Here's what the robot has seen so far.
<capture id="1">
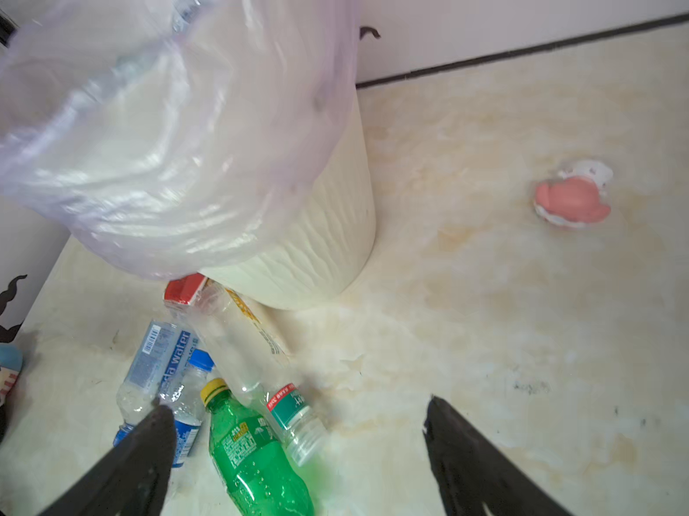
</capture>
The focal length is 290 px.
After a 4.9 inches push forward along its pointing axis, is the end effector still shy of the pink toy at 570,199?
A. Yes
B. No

A

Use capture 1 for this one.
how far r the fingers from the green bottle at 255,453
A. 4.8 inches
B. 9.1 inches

B

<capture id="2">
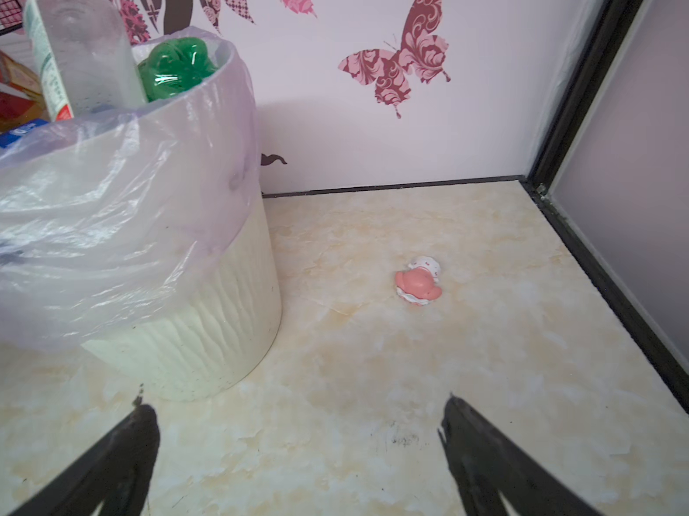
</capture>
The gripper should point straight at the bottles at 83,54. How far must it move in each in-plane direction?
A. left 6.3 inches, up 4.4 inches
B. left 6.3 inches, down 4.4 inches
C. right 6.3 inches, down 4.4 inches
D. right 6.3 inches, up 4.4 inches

A

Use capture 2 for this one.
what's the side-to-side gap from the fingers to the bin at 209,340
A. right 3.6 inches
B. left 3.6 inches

B

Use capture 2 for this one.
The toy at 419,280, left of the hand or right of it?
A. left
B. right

B

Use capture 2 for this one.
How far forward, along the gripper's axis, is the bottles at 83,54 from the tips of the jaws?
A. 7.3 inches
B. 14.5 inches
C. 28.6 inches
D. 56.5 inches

A

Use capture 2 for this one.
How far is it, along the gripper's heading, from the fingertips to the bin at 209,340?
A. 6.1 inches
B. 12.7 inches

A

